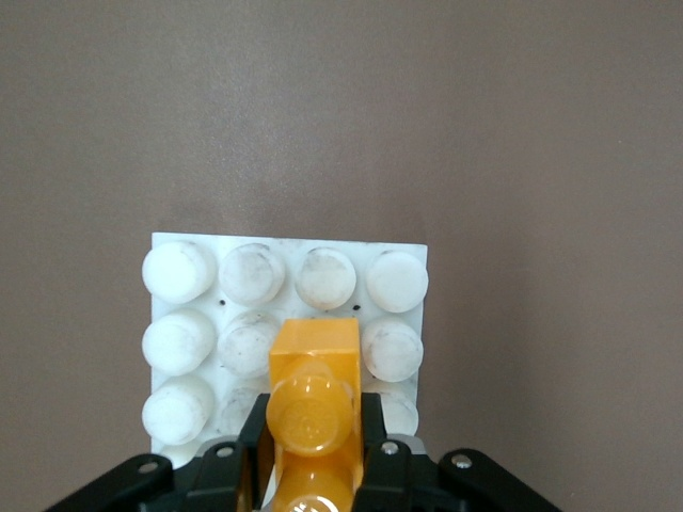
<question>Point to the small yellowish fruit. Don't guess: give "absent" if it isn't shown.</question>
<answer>absent</answer>
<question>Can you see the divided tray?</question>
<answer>no</answer>
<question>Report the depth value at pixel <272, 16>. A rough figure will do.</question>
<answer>7 in</answer>
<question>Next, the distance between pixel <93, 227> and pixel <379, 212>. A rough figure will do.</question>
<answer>5 in</answer>
